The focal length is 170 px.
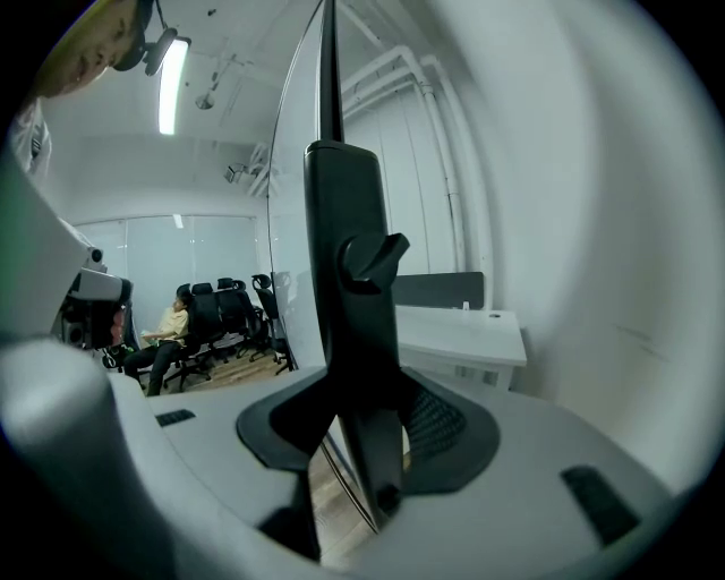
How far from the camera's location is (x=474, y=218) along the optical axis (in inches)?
44.96

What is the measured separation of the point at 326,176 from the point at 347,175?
11 millimetres

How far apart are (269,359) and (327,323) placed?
8.869ft

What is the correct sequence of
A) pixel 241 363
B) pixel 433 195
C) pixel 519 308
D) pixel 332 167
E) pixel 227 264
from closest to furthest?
pixel 332 167 → pixel 519 308 → pixel 433 195 → pixel 241 363 → pixel 227 264

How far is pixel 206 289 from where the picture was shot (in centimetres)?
208.6

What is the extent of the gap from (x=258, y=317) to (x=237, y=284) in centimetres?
54.4

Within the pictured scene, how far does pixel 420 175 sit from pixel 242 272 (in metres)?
3.183

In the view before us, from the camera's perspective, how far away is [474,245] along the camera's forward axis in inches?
46.41

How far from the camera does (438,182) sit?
1.226 m

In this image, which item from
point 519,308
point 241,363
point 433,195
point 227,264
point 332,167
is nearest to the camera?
point 332,167

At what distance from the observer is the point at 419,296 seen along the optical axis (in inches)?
53.47

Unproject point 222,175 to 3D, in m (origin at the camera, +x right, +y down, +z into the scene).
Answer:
(-2.704, -2.085, 2.357)

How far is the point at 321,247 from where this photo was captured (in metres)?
0.078

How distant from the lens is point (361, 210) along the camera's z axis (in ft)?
0.278

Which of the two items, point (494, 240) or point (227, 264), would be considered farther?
point (227, 264)

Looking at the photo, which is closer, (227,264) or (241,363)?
(241,363)

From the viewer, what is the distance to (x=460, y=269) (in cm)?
123.5

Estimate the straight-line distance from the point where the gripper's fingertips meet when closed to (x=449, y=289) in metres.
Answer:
1.280

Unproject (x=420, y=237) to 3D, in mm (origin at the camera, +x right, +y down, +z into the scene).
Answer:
(474, -403, 1392)

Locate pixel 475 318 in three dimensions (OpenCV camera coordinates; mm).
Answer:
(645, 201, 896)

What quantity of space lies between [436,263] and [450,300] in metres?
0.326

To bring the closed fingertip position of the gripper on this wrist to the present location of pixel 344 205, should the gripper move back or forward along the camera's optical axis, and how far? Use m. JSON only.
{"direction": "back", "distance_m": 0.026}

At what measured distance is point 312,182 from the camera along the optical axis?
75 mm

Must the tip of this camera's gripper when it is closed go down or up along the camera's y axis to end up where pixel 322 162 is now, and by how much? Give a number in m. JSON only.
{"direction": "up", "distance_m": 0.114}

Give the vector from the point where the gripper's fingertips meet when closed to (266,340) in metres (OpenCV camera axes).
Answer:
(-1.421, 0.758, 2.125)

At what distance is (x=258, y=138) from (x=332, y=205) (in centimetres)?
367.4

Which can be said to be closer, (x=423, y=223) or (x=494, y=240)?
(x=494, y=240)
